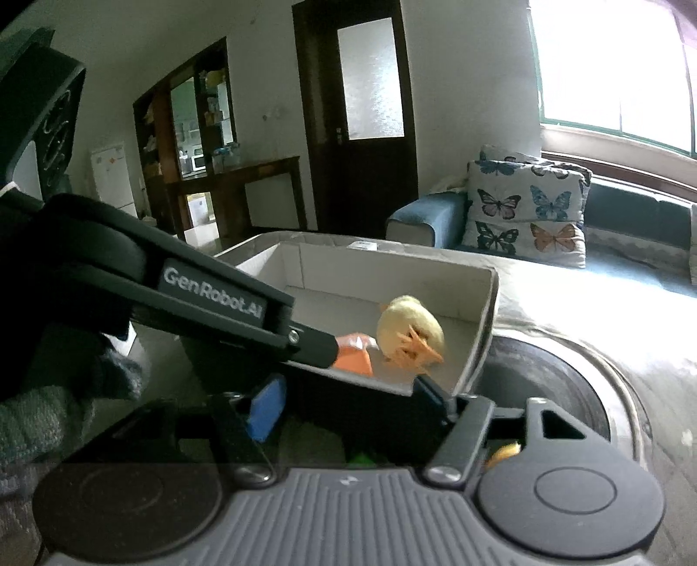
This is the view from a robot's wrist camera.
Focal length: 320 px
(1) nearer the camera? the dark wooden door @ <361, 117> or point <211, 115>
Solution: dark wooden door @ <361, 117>
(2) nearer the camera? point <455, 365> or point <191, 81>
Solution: point <455, 365>
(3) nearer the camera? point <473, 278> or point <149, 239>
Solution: point <149, 239>
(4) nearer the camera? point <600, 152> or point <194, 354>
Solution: point <194, 354>
